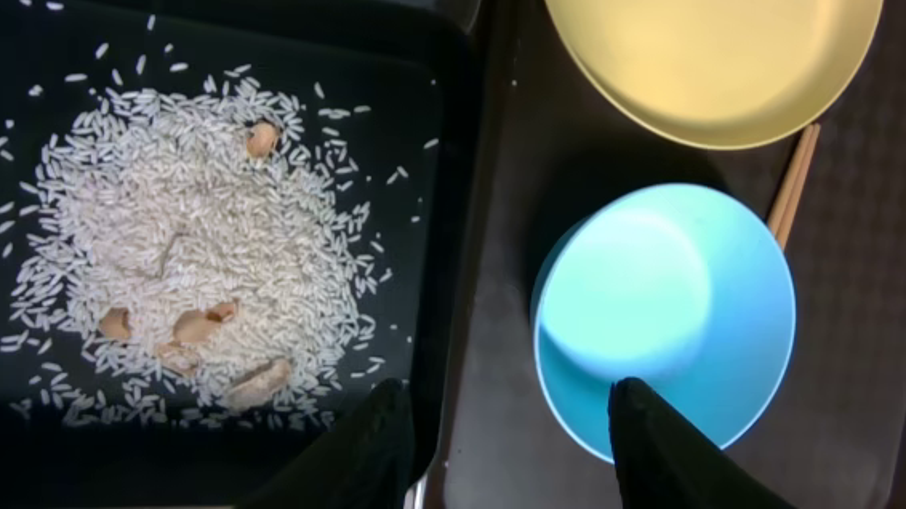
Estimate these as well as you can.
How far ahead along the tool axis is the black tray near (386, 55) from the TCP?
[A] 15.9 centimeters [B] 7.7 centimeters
[A]
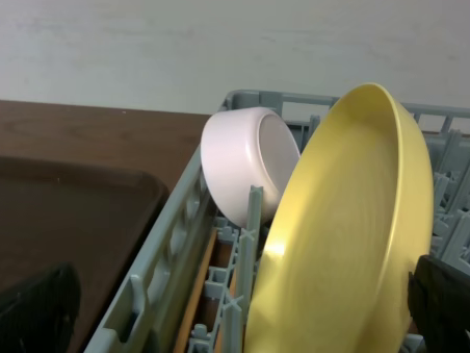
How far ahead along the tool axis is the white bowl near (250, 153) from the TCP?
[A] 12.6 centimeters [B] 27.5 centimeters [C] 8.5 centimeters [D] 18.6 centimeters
[D]
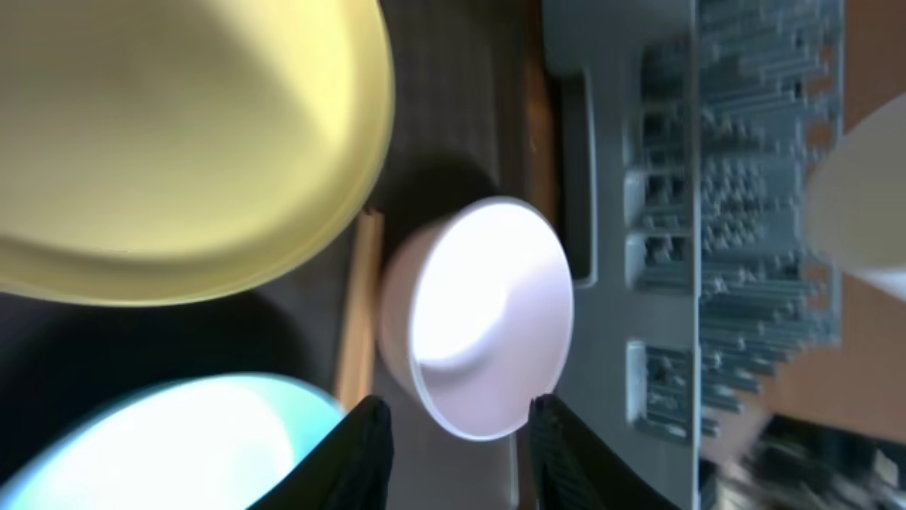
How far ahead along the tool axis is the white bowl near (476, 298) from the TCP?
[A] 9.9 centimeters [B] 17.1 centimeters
[B]
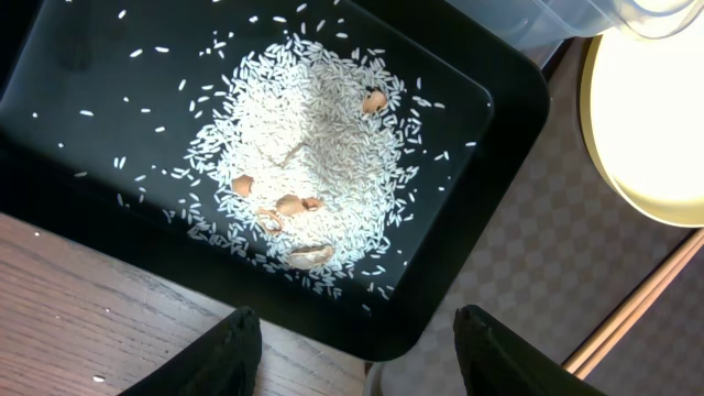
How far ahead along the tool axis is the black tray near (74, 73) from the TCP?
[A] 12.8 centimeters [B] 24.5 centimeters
[A]
